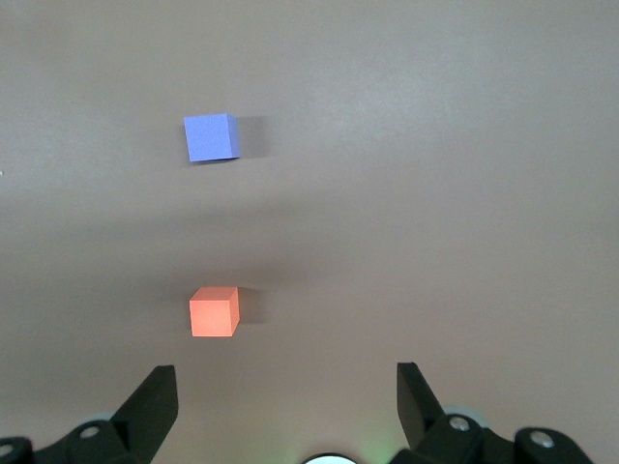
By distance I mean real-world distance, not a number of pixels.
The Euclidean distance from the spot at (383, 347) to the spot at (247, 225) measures 0.311 m.
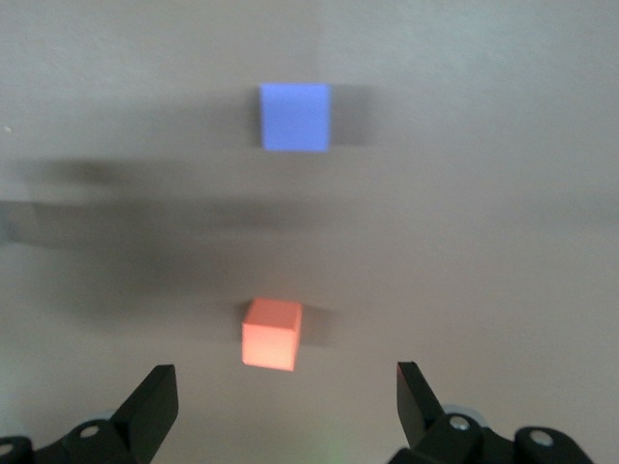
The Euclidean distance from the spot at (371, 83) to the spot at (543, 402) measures 0.486 m.
